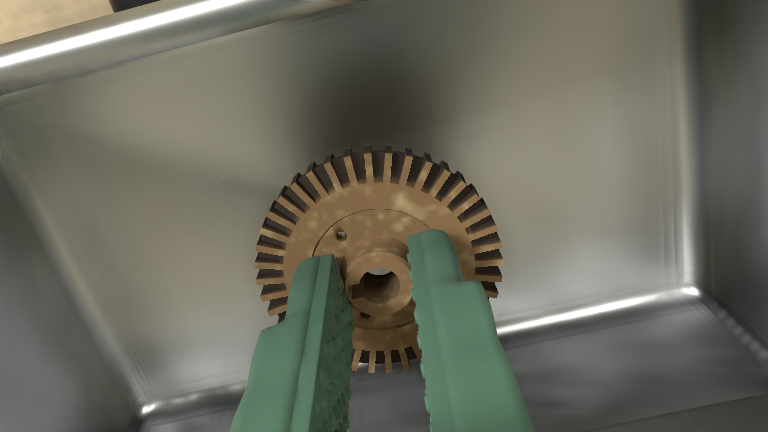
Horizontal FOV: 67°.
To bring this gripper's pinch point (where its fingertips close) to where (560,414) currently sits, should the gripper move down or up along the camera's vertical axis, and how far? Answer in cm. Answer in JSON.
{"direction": "down", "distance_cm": 4.6}

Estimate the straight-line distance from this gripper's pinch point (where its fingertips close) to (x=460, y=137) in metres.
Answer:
0.064

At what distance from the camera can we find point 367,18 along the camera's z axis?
0.177 meters

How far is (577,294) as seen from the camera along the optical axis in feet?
0.713

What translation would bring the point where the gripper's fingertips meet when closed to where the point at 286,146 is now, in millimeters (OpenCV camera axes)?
(-31, -39, 40)

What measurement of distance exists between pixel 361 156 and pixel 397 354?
0.061 metres

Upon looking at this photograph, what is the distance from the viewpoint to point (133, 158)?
0.632ft

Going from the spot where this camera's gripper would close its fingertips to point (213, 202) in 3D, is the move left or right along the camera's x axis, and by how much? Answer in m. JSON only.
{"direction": "left", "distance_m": 0.058}

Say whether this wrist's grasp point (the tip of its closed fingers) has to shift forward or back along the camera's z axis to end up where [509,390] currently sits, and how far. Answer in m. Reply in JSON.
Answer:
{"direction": "back", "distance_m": 0.064}

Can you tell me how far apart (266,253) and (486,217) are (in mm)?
59

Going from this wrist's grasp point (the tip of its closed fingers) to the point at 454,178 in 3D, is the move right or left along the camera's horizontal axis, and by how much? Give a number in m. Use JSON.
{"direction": "right", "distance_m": 0.019}

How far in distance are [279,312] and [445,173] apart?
60 mm

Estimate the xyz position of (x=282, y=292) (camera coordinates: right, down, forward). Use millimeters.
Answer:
(-27, 21, 157)

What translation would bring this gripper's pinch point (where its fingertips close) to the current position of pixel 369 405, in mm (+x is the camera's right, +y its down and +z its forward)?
(-4, 52, 54)

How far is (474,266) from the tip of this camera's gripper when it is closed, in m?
0.026

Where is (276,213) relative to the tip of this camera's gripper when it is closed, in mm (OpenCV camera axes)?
(-26, -16, -4)

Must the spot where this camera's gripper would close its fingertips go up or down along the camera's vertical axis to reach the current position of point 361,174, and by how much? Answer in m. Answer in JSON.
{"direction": "up", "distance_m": 0.026}

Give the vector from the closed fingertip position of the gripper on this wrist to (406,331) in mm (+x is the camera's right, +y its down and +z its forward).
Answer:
(8, 17, 10)

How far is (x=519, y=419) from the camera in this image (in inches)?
3.22

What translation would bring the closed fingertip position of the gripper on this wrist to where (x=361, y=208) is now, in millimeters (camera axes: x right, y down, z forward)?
(-5, -18, -5)
